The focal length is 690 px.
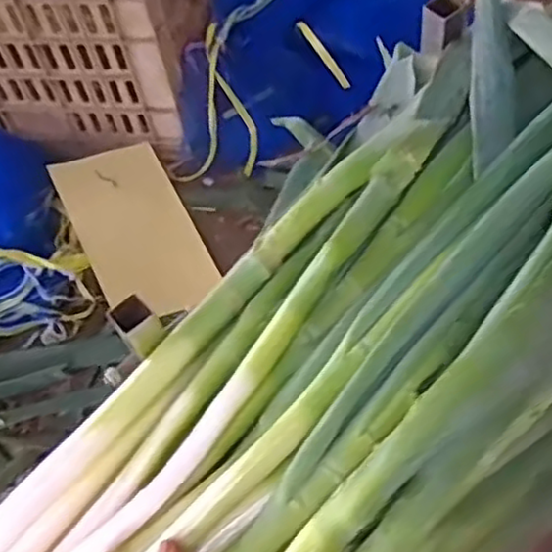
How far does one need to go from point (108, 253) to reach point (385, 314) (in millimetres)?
629

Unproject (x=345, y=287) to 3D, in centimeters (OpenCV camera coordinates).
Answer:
(5.1, 0.8, 50.6)

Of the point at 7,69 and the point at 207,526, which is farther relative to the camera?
the point at 7,69

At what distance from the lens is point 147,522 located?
1.567 feet

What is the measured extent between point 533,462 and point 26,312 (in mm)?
741

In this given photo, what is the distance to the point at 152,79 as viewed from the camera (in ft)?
3.407

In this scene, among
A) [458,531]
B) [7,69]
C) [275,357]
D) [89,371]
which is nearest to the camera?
[458,531]

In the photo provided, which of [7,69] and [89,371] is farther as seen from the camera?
[7,69]

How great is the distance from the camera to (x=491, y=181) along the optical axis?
0.465 m

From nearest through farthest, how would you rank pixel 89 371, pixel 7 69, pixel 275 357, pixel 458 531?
pixel 458 531, pixel 275 357, pixel 89 371, pixel 7 69

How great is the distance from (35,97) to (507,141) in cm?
82.7

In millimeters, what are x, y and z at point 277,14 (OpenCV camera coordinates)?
(4, -413, 1090)

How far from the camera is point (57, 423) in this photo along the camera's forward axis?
913 mm

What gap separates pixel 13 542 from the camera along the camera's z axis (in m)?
0.488

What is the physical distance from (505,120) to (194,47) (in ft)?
2.262

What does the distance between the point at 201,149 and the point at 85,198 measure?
0.201 meters

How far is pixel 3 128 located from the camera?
1152mm

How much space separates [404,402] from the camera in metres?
0.440

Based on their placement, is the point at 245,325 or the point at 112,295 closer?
the point at 245,325

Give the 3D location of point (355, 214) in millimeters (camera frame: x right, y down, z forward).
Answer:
(57, -44, 490)

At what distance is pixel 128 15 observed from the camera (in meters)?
0.957

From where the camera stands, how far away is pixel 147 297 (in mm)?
972

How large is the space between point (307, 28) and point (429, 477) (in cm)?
82.8
